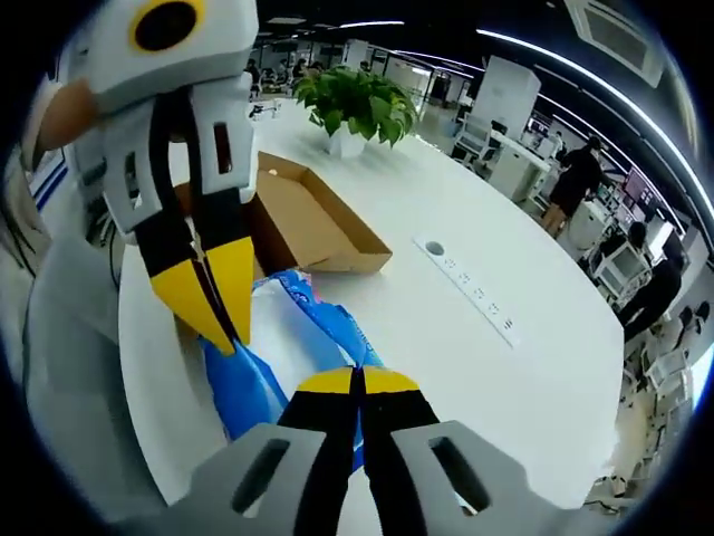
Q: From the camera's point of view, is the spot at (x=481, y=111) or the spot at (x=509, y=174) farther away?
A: the spot at (x=481, y=111)
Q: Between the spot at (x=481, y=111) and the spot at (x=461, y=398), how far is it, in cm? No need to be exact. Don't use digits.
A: five hundred seventy-nine centimetres
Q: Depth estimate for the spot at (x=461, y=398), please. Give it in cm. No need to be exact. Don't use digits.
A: twenty-six centimetres
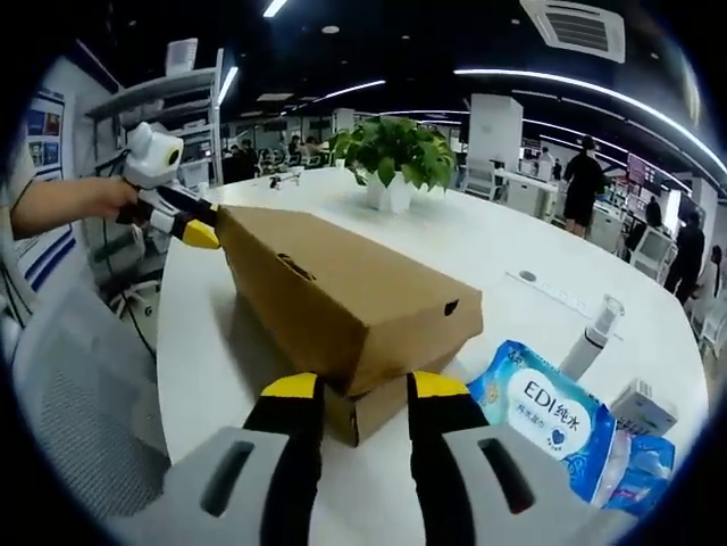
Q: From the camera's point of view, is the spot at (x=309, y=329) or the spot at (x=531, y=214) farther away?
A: the spot at (x=531, y=214)
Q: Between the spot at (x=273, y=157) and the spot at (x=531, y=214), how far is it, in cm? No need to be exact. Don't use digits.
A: five hundred seventy-six centimetres
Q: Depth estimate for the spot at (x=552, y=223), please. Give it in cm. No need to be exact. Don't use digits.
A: two hundred twenty centimetres
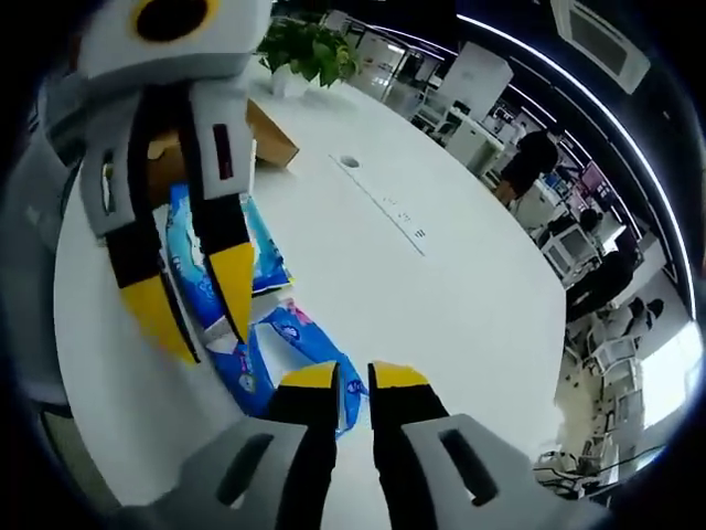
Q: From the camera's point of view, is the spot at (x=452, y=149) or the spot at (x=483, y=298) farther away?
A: the spot at (x=452, y=149)
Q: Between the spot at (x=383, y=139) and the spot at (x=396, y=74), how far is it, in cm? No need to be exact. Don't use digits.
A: five hundred sixty-four centimetres
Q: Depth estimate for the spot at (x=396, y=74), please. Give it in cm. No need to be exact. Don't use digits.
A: four hundred twenty-seven centimetres
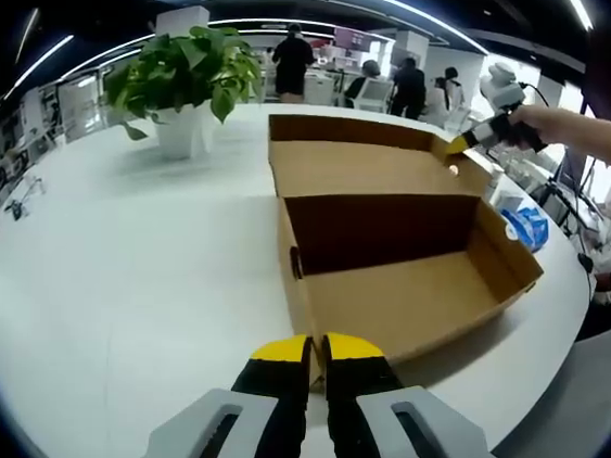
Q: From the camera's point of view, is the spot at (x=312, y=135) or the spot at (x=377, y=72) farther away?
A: the spot at (x=377, y=72)
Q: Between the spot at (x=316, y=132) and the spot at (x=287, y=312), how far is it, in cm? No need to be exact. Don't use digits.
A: twenty-five centimetres
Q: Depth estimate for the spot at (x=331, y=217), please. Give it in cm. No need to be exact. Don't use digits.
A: twenty-three centimetres
